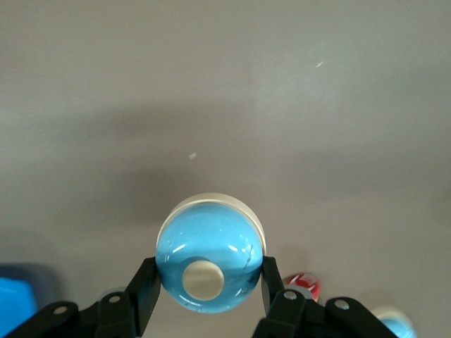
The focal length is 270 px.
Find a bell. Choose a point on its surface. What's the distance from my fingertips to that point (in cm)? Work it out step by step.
Where the fingertips would meet: pixel (209, 269), depth ≈ 16.4 cm
Bell: pixel (210, 253), depth ≈ 13.0 cm
Forward = object depth − fingertip depth = 13.0 − 16.4 = -3.4 cm
Right of the fingertips ≈ 0.3 cm
Down from the fingertips ≈ -2.0 cm
Straight-line distance = √(forward² + right² + down²) = √((-3.4)² + 0.3² + (-2.0)²) = 4.0 cm
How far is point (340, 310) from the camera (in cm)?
10.1
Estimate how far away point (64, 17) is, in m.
0.272
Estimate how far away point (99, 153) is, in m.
0.304
